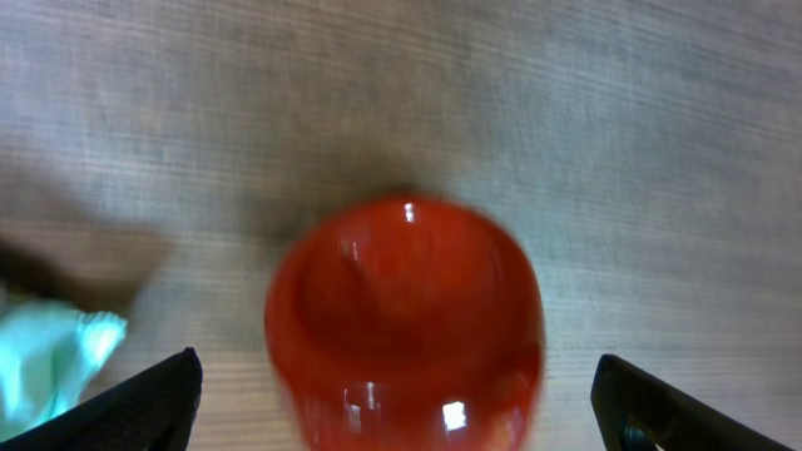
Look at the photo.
[request] can u tell if the pale green tissue pack located at (59, 340) is left or right of gripper
[reply] left
[request] How far from the camera would you say the pale green tissue pack located at (59, 340) is? I need it in cm. No need to be exact.
[reply] roughly 9 centimetres
